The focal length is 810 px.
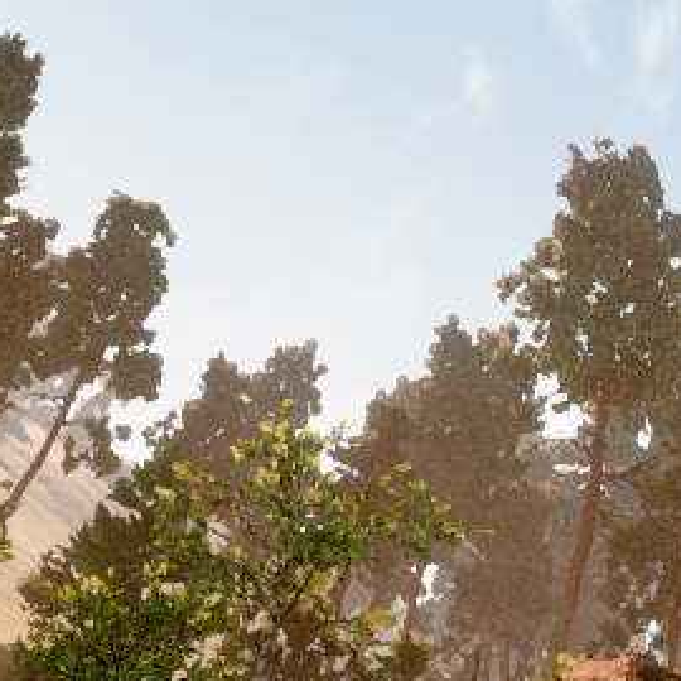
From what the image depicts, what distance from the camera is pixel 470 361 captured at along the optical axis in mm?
70498

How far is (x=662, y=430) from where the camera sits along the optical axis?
63444mm

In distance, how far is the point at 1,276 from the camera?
5324cm

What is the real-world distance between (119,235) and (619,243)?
1555 inches

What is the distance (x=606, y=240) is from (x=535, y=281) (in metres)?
9.32

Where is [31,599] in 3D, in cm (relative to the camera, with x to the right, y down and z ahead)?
(-1780, 1537, 4970)

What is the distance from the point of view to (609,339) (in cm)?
5437

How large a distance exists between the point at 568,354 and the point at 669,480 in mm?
12683

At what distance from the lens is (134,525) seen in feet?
119

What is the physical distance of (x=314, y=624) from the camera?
41.5 meters

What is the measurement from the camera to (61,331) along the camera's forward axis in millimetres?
54674

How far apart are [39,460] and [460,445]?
3139 cm

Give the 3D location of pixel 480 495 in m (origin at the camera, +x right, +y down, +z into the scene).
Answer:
(12.53, 13.62, 68.88)

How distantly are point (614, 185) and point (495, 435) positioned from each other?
2475 centimetres

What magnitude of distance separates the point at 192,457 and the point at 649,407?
37538 millimetres

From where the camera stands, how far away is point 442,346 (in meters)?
72.0

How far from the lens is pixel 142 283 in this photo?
58.7 metres

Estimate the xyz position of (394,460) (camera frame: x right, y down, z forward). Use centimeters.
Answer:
(440, 904, 5983)
